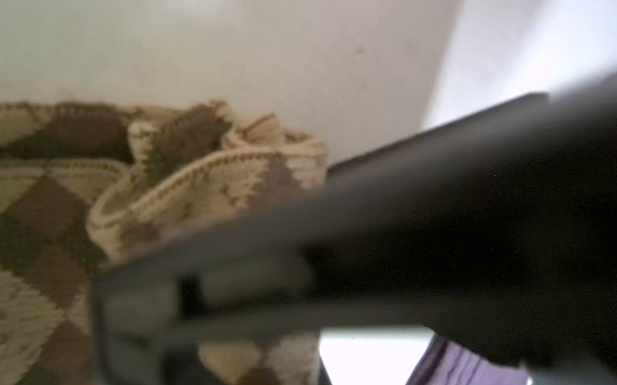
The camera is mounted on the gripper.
Tell me the distance from the viewpoint to the point at (247, 98).
Answer: 0.083 m
What is the depth value of the point at (374, 82)?
Answer: 0.103 m
Please report the distance between the lens and the point at (222, 18).
Answer: 0.074 m
Which is nearer to us in this shot, the point at (60, 206) or the point at (310, 102)?
Answer: the point at (60, 206)
How far away from the viewer does the point at (258, 25) sit?
Answer: 0.079 m
depth of the point at (43, 306)
Answer: 0.069 m
What's the distance between the point at (43, 306) and the point at (222, 18)?
Answer: 0.087 m
